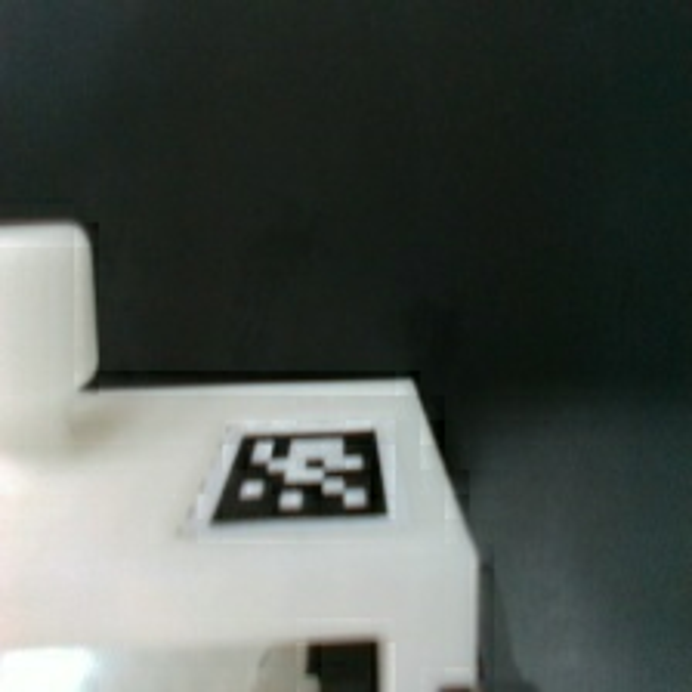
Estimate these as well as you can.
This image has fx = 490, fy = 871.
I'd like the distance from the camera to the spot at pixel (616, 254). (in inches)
About 3.4 inches from the camera.

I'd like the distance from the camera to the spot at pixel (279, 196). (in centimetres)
I'd estimate 8.7 centimetres.

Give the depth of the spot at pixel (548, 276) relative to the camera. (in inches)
About 3.4 inches.

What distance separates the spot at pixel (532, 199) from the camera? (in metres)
Estimated at 0.086 metres.

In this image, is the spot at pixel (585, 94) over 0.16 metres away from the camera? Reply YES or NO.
NO.

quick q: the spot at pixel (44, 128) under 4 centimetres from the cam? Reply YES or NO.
NO.

